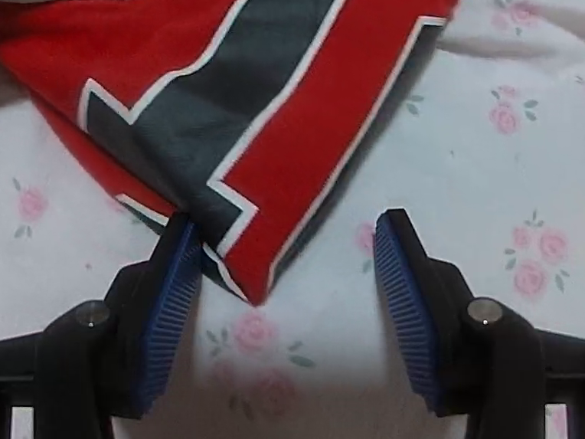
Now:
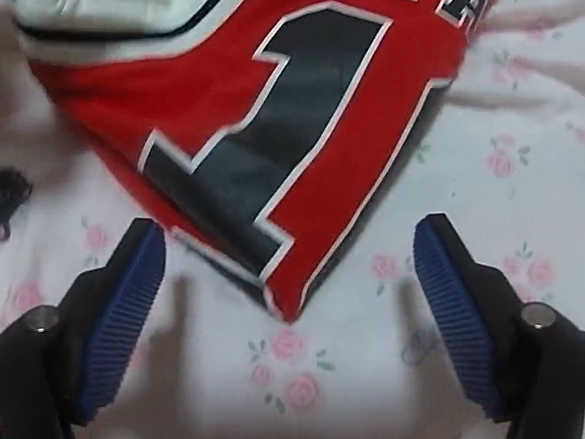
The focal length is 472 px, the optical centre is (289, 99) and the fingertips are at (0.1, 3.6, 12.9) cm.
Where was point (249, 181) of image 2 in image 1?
[201, 134]
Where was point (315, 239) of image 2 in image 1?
[283, 205]
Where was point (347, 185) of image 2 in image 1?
[322, 139]
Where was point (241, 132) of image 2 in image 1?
[193, 75]
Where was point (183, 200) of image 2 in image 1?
[129, 158]
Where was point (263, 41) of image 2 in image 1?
out of view
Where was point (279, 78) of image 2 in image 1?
[240, 13]
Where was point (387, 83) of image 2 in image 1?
[369, 18]
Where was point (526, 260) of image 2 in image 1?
[537, 231]
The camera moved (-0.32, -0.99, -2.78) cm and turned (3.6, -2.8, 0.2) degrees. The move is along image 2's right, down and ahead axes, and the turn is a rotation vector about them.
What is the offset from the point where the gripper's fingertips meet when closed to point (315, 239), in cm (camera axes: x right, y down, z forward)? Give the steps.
Same point in image 1: (283, 205)
Lens distortion: small
Without the rotation = (283, 205) rotated by (-3.6, 2.8, -0.2) degrees = (307, 237)
Shift in x = 307 - 315 = -8 px, too small to triangulate
Depth by eye ≈ 13.9 cm
Right of the camera = (x - centre x) · depth / focal length = (315 - 289) · 13.9 / 472 = 0.8 cm
Down from the camera = (y - centre y) · depth / focal length = (239 - 99) · 13.9 / 472 = 4.1 cm
Offset = (right, down, depth) - fingertips = (0.8, 4.1, 13.9) - (0.1, 3.6, 12.9) = (0.7, 0.5, 1.0) cm
Between the fingers? maybe
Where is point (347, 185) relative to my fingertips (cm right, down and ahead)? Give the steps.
Same point in image 1: (322, 139)
Lens distortion: too large to triangulate
Depth by eye ≈ 14.8 cm
Right of the camera = (x - centre x) · depth / focal length = (347 - 289) · 14.8 / 472 = 1.8 cm
Down from the camera = (y - centre y) · depth / focal length = (185 - 99) · 14.8 / 472 = 2.7 cm
Offset = (right, down, depth) - fingertips = (1.8, 2.7, 14.8) - (0.1, 3.6, 12.9) = (1.7, -0.9, 1.9) cm
Between the fingers? no
